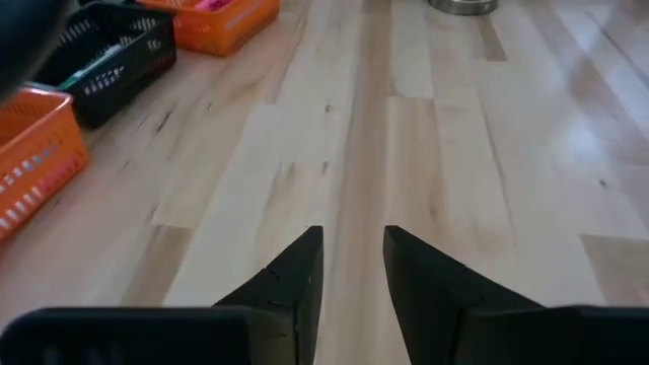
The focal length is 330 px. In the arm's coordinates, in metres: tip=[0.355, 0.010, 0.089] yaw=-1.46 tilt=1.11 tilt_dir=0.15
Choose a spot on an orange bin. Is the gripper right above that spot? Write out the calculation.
Orange bin: at (44, 152)
Spot straight below the gripper: (359, 343)
Gap right in the picture ~ -0.217 m
Gap up in the picture ~ 0.117 m
Picture right, in the arm's axes = (cos(yaw), sin(yaw)) = (cos(-1.46), sin(-1.46)) = (0.111, -0.994)
Picture up, in the arm's axes = (-sin(yaw), cos(yaw)) = (0.994, 0.111)
Move = gap right * picture right + gap up * picture up = -0.217 * (0.111, -0.994) + 0.117 * (0.994, 0.111) = (0.092, 0.229) m
New position = tip + move = (0.355, 0.010) + (0.092, 0.229) = (0.447, 0.239) m
Distance to move = sqrt(0.092**2 + 0.229**2) = 0.247 m
Lined up (within 0.02 m)? 0.247 >= 0.02, so no
